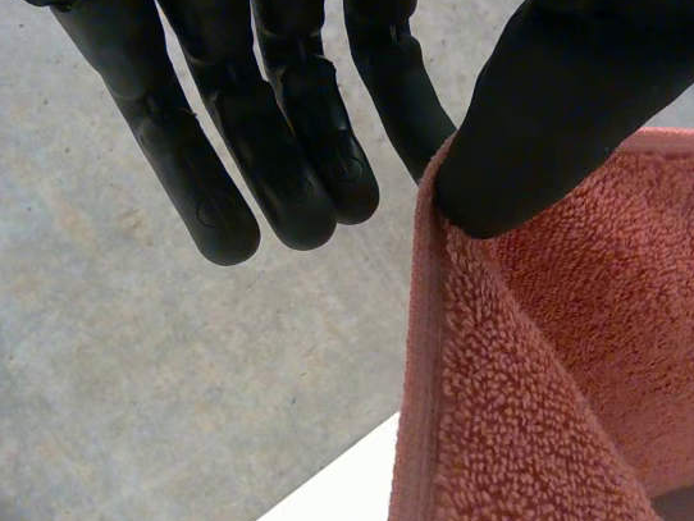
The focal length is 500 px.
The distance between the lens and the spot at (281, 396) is 67.6 centimetres.
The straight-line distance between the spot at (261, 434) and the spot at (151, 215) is 31.9 centimetres.
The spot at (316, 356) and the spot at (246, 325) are 10.4 centimetres apart.
